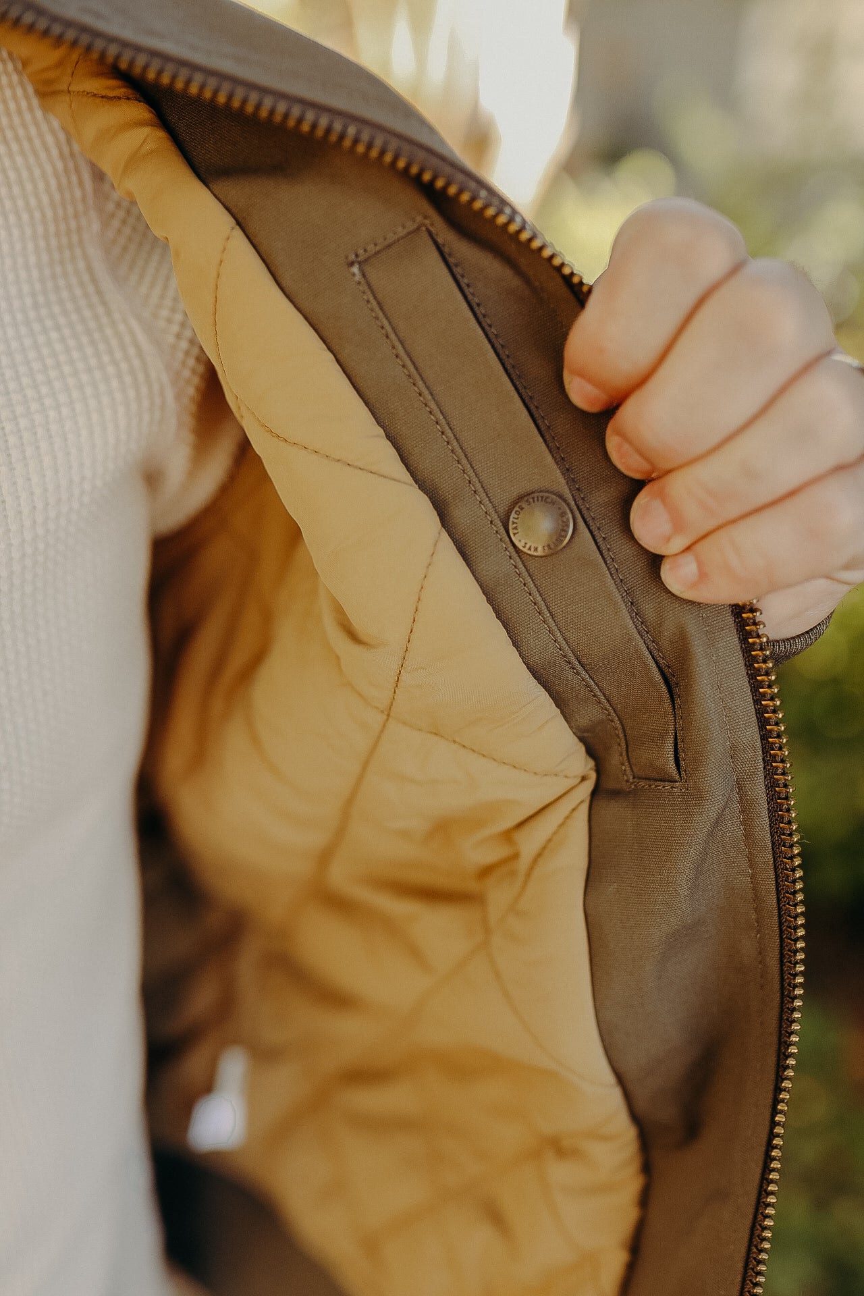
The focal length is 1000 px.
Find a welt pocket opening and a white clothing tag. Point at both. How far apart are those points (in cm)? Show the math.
Welt pocket opening: pixel (482, 497), depth ≈ 21.2 cm
White clothing tag: pixel (222, 1105), depth ≈ 35.1 cm
Offset across the image ≈ 21.0 cm
Depth offset = 35.1 - 21.2 = 13.9 cm
Distance = √(offset across the image² + depth offset²) = √(21.0² + 13.9²) = 25.2 cm
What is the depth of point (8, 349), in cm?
20.9
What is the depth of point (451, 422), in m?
0.211
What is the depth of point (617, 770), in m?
0.229
